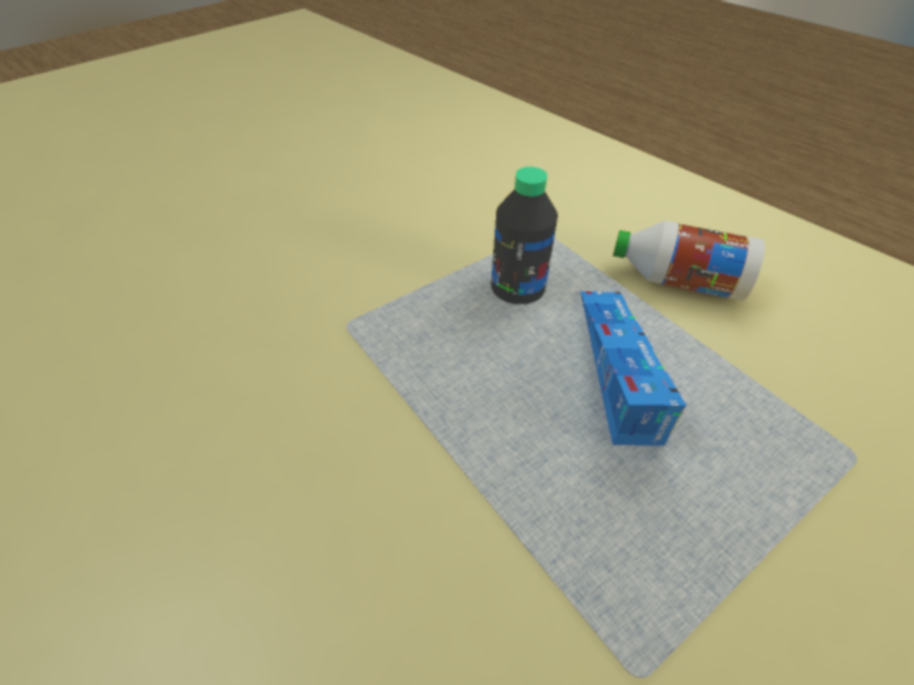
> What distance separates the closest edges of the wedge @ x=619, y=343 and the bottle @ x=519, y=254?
Approximately 1.5 in.
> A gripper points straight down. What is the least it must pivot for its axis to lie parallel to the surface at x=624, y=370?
Approximately 73 degrees.
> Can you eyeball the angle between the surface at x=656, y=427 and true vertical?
Approximately 0 degrees.
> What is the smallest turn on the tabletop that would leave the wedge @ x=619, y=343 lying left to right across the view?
Approximately 89 degrees.
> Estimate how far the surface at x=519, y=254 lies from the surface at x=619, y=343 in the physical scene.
Approximately 5.0 in.
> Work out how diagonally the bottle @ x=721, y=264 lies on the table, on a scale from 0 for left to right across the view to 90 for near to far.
Approximately 19 degrees.
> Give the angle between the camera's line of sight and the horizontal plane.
Approximately 47 degrees.
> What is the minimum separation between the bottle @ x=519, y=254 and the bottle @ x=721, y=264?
Approximately 3.0 in.
